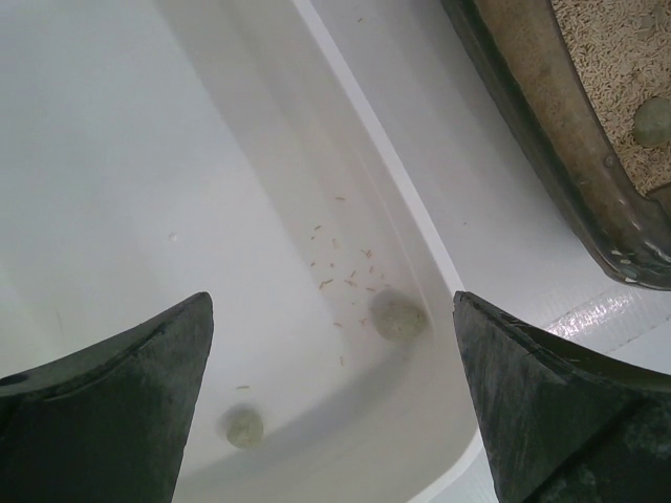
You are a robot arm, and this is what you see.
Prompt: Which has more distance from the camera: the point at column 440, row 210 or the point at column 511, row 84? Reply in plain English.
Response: Checking the point at column 511, row 84 against the point at column 440, row 210, the farther from the camera turns out to be the point at column 440, row 210.

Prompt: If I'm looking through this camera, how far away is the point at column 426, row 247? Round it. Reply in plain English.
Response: From the lens, the point at column 426, row 247 is about 9 inches away.

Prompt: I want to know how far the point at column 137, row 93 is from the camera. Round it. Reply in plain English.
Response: From the look of it, the point at column 137, row 93 is 12 inches from the camera.

